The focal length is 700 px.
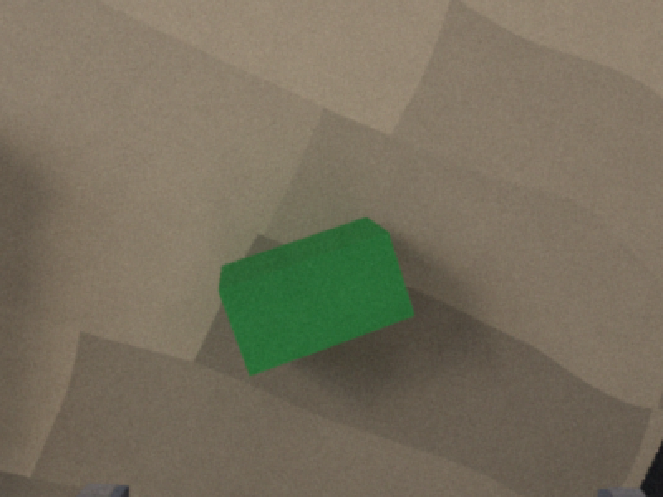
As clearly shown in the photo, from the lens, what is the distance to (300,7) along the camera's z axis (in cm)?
24.1

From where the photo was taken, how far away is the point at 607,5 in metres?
0.254

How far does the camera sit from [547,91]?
25.7cm

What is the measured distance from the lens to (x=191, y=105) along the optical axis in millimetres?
242

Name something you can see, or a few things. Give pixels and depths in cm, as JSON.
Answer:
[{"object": "block", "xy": [314, 294], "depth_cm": 21.7}]

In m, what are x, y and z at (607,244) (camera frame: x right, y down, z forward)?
(0.109, -0.002, 0.270)

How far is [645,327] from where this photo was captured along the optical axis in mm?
278

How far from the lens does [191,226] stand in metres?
0.249

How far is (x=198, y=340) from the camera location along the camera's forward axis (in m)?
0.256

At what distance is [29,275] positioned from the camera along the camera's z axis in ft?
0.805

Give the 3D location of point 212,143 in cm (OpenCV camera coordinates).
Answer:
(-4.1, -3.6, 24.5)

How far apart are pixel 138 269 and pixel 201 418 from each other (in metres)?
0.059
